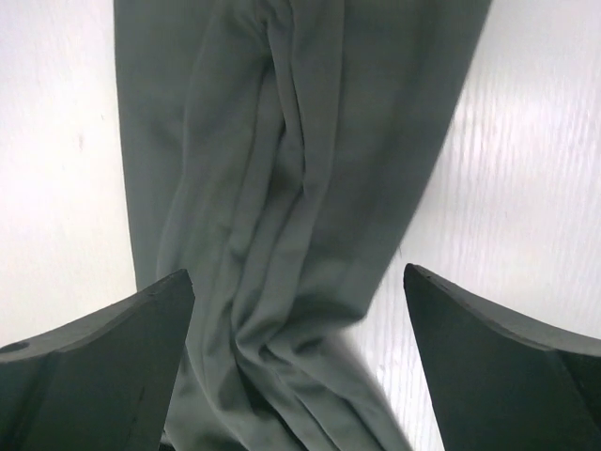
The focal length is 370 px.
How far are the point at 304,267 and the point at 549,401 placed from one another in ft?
0.557

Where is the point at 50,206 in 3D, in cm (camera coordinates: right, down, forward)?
(-18.0, -1.5, 26.3)

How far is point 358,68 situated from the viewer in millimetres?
188

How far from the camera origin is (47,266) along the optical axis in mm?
279

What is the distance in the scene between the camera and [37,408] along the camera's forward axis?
62 millimetres

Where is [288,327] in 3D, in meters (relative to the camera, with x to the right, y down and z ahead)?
(-0.008, 0.065, 0.237)

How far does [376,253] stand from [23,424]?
187mm

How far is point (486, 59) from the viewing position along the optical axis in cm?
18.9

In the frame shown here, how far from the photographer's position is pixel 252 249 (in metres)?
0.231

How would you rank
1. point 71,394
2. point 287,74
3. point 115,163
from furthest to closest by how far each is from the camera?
point 115,163 → point 287,74 → point 71,394

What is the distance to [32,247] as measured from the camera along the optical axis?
0.906 ft

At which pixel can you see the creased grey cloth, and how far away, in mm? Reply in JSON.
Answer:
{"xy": [283, 188], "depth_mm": 215}

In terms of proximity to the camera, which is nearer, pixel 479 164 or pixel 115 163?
pixel 479 164

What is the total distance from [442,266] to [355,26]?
0.144 m

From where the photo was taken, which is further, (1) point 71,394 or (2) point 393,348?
(2) point 393,348

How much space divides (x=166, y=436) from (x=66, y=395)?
0.963ft

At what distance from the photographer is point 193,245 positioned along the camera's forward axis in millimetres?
237

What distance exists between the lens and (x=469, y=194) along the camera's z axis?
210 millimetres
